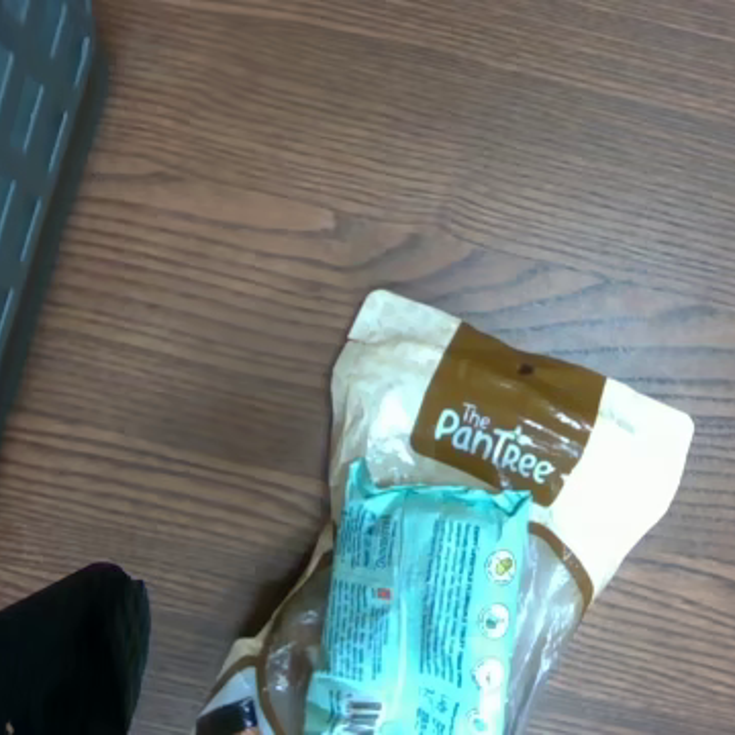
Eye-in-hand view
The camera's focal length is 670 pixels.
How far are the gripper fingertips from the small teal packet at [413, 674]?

6.9 in

